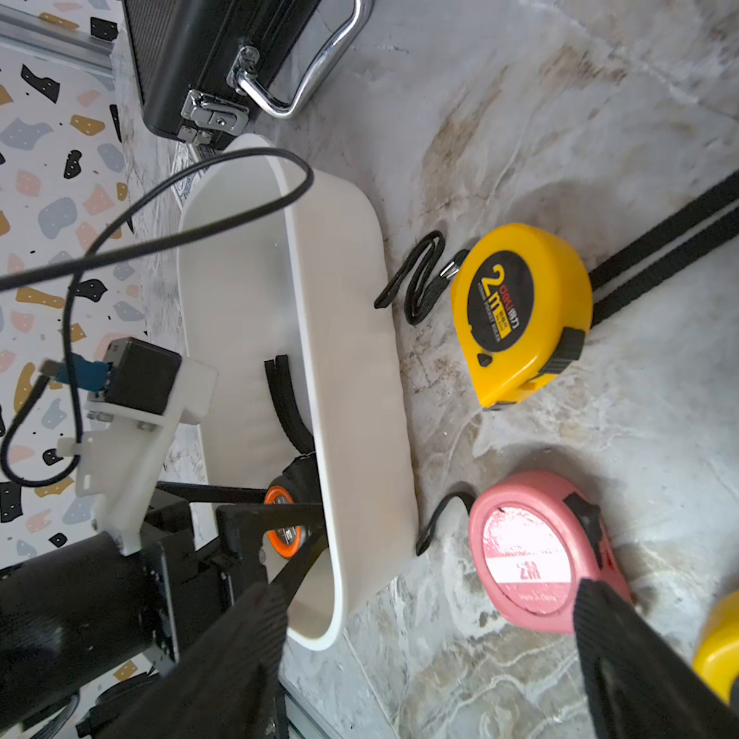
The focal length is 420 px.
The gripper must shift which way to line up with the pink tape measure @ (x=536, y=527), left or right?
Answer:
right
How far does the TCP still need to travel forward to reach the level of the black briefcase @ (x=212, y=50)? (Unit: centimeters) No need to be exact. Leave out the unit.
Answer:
25
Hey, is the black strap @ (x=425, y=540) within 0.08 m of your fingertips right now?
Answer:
No.
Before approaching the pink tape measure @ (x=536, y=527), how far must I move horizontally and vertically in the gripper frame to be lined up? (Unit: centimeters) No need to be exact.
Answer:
right 4 / down 4
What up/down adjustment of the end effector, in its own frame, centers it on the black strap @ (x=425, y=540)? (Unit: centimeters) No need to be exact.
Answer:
down 10
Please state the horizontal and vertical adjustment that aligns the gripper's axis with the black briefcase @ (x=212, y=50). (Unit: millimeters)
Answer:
left 138 / up 137
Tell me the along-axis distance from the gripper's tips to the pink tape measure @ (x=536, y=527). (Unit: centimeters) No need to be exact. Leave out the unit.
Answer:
6
